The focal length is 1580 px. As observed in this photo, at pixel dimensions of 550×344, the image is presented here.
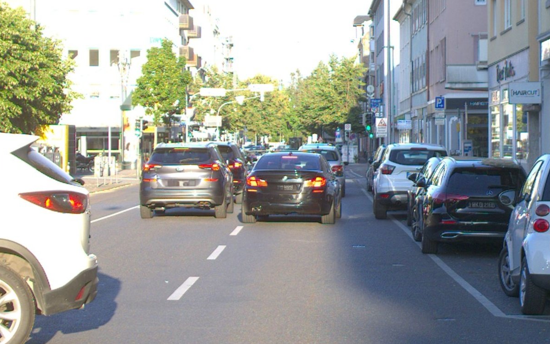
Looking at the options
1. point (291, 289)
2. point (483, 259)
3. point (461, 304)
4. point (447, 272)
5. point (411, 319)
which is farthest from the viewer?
point (483, 259)

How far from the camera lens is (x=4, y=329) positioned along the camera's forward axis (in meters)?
11.1

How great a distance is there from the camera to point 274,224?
3174 cm

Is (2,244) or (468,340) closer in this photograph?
(2,244)

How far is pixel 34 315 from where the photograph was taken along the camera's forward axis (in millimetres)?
11183

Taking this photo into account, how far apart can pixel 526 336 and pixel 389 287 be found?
16.6 ft

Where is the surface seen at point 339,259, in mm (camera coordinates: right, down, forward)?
(937, 1250, 22800)

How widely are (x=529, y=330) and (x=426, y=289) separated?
4.18m

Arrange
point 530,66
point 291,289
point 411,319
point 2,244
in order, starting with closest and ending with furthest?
point 2,244
point 411,319
point 291,289
point 530,66

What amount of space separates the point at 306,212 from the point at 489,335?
687 inches

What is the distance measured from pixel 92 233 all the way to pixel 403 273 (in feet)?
31.1

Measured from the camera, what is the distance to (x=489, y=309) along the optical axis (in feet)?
52.1

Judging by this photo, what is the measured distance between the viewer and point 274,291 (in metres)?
17.7

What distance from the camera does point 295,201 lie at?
102ft

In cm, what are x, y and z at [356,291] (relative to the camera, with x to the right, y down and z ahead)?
(92, 133, 1759)

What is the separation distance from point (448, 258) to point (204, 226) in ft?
29.4

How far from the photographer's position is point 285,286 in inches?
727

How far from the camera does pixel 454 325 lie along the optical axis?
47.7 ft

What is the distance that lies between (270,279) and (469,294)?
281cm

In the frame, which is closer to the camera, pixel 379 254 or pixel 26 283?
pixel 26 283

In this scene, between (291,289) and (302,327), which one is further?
(291,289)

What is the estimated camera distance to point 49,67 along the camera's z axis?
6597 cm

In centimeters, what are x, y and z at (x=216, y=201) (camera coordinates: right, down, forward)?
(-124, 63, 3370)
